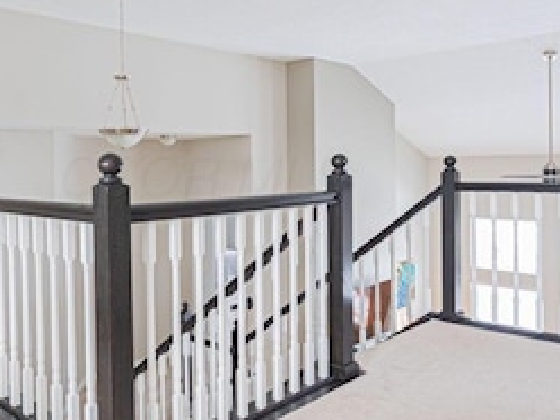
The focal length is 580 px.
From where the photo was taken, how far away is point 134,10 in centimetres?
470

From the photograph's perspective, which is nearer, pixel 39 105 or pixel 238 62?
pixel 39 105

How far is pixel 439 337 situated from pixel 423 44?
3692 millimetres

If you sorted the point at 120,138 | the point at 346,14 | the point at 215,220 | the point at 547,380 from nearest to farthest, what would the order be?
the point at 215,220 → the point at 547,380 → the point at 120,138 → the point at 346,14

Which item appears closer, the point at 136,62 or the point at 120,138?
the point at 120,138

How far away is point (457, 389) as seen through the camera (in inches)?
112

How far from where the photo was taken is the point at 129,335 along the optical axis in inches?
75.1

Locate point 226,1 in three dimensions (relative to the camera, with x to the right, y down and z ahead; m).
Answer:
(-0.45, -1.67, 4.54)

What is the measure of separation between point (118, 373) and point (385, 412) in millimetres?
1215

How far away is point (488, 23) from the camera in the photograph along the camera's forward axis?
17.9 feet

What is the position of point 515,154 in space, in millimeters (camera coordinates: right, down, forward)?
(3459, -881, 9358)

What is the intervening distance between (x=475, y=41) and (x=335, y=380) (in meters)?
4.42

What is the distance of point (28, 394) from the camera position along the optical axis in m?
2.35

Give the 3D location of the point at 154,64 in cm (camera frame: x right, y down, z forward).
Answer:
(-131, -150, 575)

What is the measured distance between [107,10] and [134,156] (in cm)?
297

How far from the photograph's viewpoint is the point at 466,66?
7.01 meters

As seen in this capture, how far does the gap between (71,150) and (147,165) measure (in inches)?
57.1

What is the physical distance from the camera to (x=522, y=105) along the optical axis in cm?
770

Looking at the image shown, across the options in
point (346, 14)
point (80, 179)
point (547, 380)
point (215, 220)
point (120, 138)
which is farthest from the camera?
point (80, 179)

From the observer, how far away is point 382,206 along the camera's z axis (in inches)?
322

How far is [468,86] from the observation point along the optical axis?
7482 mm

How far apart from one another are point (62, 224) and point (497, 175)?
28.1 feet

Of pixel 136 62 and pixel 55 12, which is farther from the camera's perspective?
pixel 136 62
